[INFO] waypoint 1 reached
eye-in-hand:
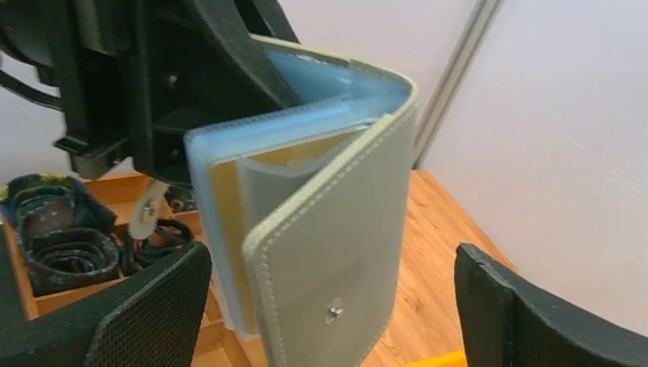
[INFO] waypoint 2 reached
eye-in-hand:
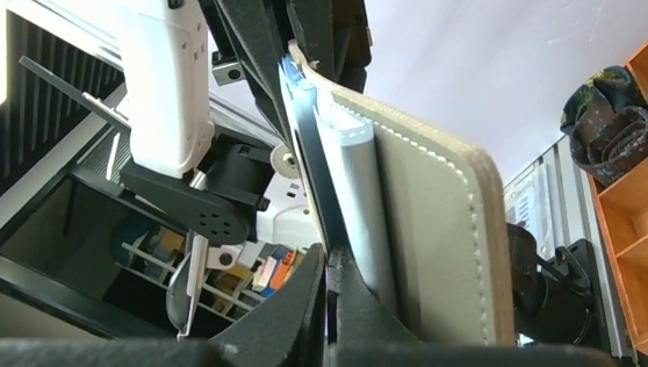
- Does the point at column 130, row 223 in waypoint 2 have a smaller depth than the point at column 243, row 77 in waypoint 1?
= no
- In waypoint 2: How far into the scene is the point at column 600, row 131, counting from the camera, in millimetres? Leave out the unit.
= 516
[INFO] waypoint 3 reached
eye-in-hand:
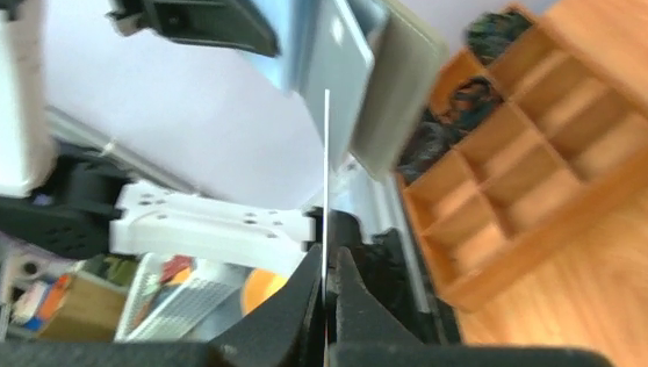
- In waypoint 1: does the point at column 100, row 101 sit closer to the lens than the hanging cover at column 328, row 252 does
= no
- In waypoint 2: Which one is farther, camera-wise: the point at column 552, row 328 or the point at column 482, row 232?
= point at column 552, row 328
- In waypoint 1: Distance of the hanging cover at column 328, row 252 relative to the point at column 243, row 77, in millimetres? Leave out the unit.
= 64
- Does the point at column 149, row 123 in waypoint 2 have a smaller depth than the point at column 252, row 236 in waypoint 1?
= no
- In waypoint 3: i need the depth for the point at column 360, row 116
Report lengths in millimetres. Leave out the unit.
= 236
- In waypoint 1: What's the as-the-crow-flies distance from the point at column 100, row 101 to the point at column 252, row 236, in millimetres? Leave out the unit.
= 95
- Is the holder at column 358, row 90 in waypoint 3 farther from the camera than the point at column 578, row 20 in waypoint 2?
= no
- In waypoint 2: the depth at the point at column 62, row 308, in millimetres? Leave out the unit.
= 3897
